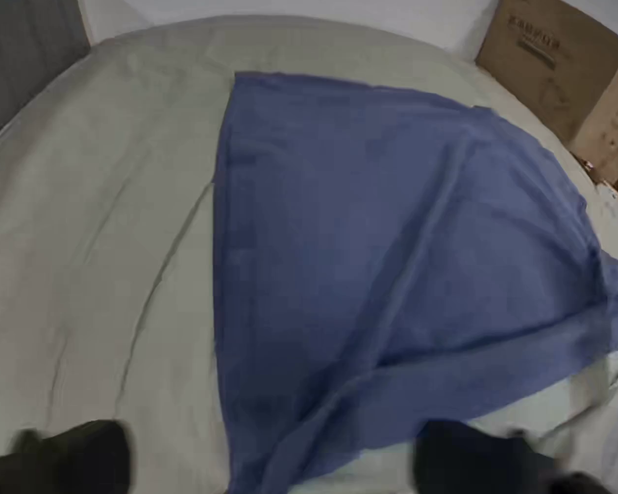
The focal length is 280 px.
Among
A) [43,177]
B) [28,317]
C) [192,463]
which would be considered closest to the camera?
[192,463]

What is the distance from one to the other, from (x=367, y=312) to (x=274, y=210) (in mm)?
102

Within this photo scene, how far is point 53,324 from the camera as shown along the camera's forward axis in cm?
13.4

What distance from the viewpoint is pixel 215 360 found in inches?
5.72

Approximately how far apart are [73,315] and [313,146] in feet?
0.83

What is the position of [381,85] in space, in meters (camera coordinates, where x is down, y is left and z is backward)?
(-0.266, -0.123, -0.407)

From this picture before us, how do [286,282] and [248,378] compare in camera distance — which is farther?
[286,282]

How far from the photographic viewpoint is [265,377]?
0.475 ft

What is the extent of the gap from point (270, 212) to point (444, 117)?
1.139 ft

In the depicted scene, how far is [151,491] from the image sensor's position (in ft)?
0.31

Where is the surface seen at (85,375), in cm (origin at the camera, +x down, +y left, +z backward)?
(7.5, 13.9, -12.2)

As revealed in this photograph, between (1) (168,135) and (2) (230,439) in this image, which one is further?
(1) (168,135)

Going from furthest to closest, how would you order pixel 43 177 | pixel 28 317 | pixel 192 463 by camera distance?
pixel 43 177, pixel 28 317, pixel 192 463

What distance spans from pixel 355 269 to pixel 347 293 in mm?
21

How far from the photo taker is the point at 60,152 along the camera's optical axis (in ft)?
0.78

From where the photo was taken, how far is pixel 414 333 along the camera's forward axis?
0.573 feet

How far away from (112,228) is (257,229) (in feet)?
0.39

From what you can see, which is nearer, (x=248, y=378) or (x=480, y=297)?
(x=248, y=378)

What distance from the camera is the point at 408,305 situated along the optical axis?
186 millimetres

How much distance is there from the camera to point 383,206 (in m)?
0.24

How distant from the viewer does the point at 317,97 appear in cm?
33.8

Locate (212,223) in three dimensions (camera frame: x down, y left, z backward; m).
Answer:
(-0.019, 0.070, -0.199)

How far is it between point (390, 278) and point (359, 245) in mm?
34
